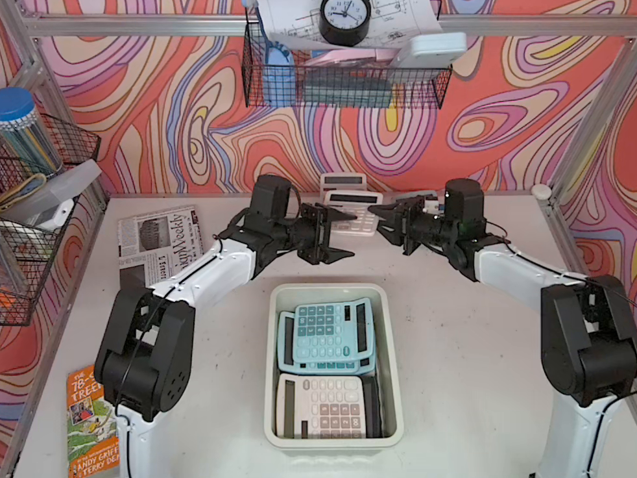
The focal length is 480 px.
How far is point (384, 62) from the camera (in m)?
0.836
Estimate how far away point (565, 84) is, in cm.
103.6
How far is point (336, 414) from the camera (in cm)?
79.1
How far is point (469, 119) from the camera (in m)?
1.104
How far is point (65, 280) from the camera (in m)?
1.093
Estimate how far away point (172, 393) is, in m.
0.539
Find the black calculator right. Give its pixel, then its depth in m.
(372, 393), 0.813 m
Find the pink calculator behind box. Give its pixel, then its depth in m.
(307, 405), 0.798 m
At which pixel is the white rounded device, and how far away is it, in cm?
(424, 47), 71.9 cm
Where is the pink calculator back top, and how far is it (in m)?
(329, 182), 1.220 m
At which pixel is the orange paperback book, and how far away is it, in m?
(93, 455), 0.783 m
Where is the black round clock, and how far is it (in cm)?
(346, 12), 79.9 cm
